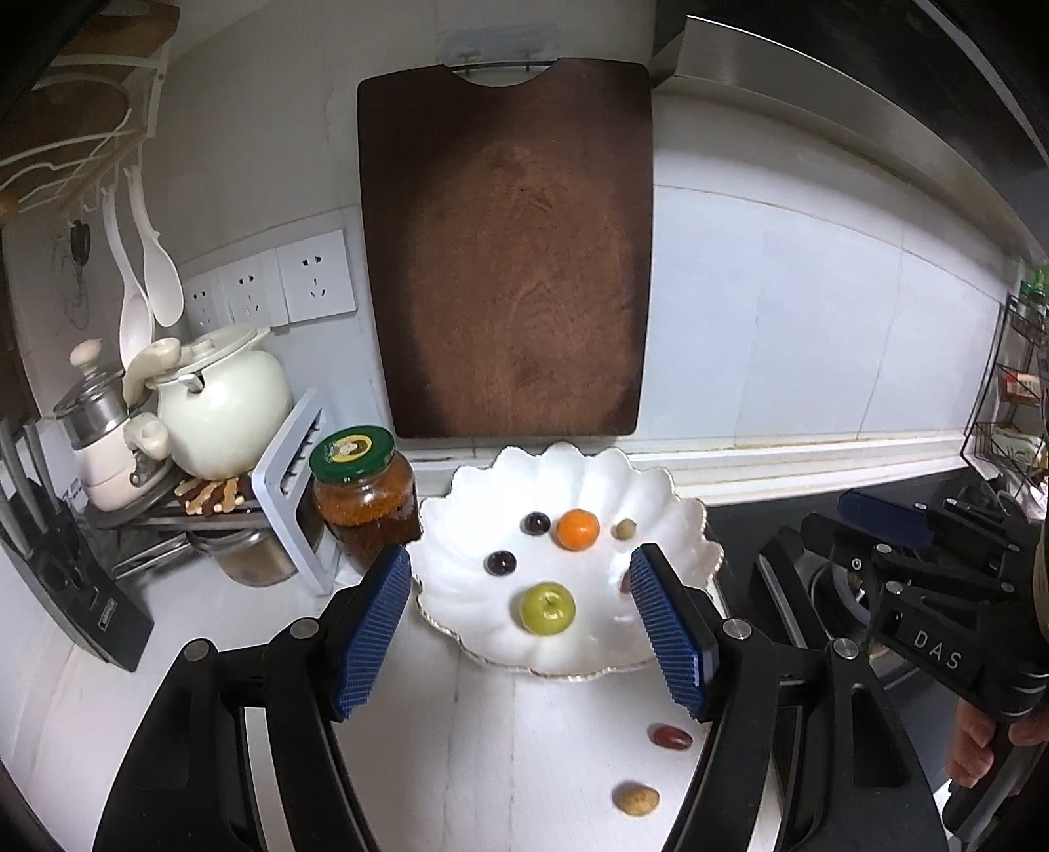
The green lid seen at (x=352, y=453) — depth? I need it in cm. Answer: 33.4 cm
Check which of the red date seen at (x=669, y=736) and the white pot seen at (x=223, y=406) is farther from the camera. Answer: the white pot
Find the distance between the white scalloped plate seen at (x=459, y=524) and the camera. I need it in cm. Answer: 40.7 cm
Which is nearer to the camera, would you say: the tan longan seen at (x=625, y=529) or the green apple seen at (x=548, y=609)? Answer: the green apple
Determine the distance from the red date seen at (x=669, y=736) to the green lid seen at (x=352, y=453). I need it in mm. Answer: 351 mm
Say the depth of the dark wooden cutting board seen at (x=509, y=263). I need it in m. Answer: 0.335 m
